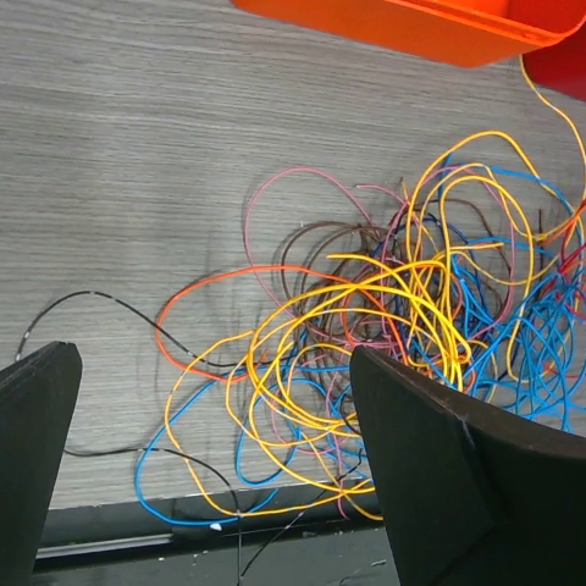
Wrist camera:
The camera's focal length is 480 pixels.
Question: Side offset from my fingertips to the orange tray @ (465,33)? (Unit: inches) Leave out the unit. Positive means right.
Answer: +5.0

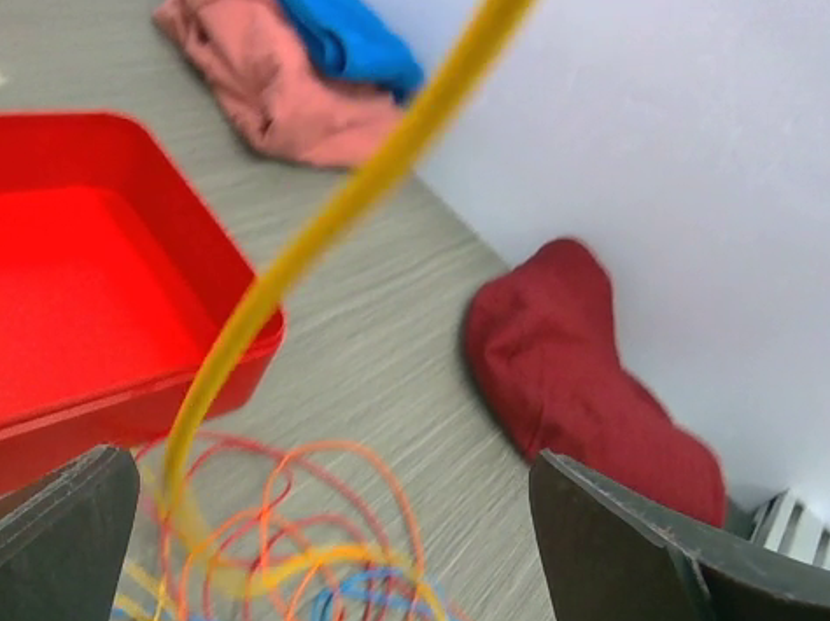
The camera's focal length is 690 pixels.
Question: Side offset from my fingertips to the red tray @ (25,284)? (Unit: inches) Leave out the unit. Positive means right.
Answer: -6.7

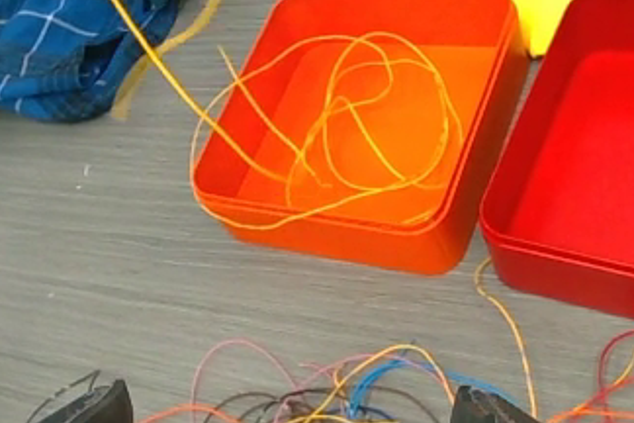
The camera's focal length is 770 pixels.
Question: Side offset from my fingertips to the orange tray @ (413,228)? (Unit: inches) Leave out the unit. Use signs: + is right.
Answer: +2.5

